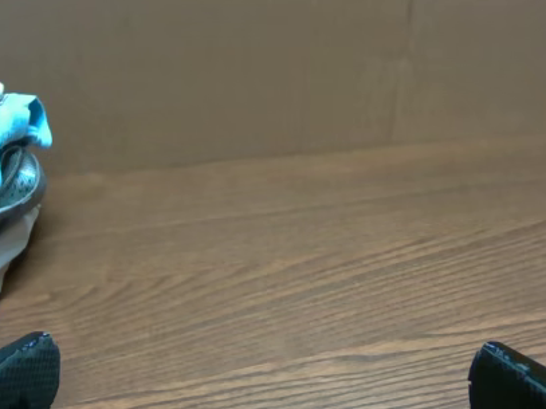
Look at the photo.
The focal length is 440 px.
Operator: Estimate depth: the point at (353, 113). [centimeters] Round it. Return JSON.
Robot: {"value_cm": 65}
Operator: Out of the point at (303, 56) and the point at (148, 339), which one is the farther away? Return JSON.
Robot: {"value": "point at (303, 56)"}
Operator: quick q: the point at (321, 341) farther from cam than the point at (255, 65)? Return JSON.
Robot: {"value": false}
